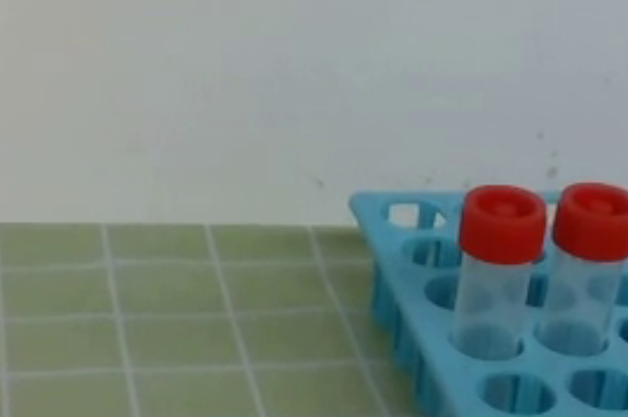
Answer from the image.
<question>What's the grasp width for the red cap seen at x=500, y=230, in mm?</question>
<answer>The physical width of the red cap seen at x=500, y=230 comes out to 30 mm.</answer>
